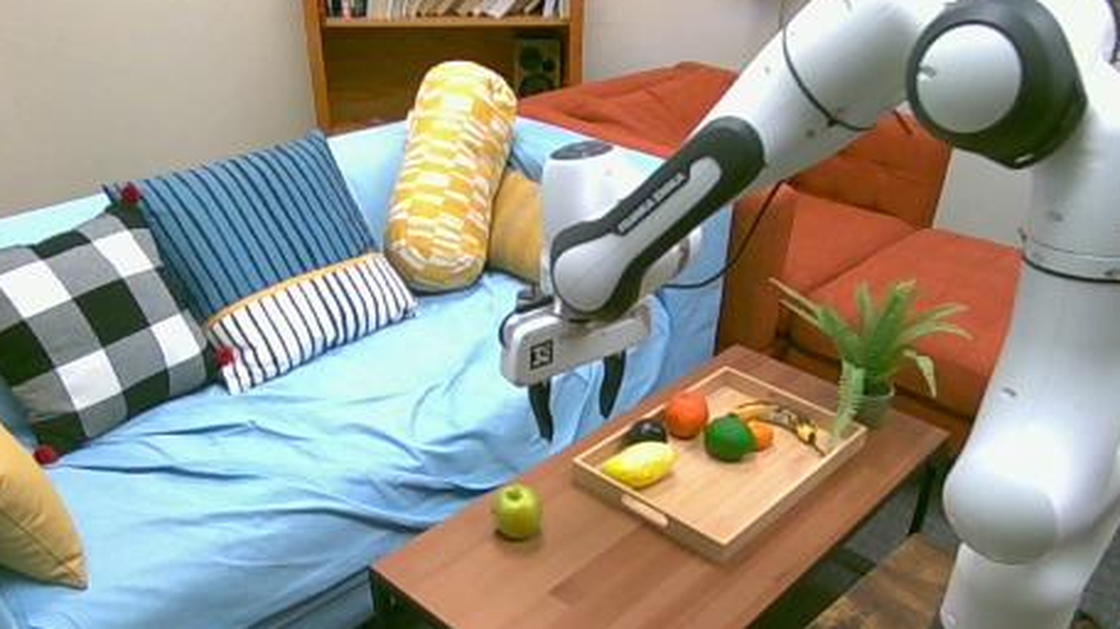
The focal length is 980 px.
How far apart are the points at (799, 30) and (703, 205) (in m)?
0.15
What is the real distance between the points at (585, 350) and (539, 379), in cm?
6.5
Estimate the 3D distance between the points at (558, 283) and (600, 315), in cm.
5.1
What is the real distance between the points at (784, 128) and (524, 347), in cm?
38.8
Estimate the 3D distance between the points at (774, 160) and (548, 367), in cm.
38.5
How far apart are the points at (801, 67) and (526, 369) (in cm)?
45.3
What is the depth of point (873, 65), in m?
0.75
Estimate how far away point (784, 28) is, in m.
0.79
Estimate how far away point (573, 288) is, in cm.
93.7
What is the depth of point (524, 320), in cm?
108.4
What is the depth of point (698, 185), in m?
0.84
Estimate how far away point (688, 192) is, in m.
0.84
